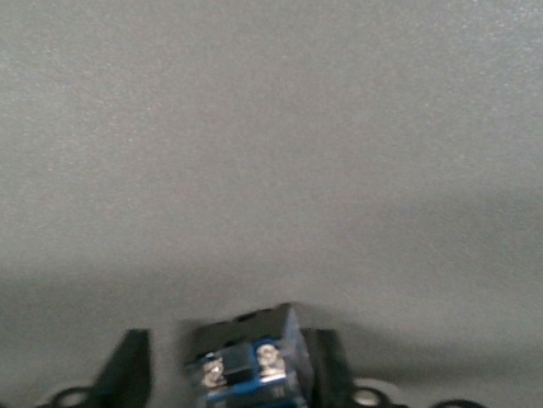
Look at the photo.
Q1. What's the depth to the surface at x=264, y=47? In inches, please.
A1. About 6.3 inches from the camera.

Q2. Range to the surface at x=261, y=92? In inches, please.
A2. The surface at x=261, y=92 sits about 6.4 inches away.

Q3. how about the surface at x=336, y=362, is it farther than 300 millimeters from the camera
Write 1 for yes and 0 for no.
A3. 0

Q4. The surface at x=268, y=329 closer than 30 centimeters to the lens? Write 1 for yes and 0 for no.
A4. 1

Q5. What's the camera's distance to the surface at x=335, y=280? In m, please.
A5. About 0.167 meters.

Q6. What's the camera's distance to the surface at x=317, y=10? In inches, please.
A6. About 6.3 inches.

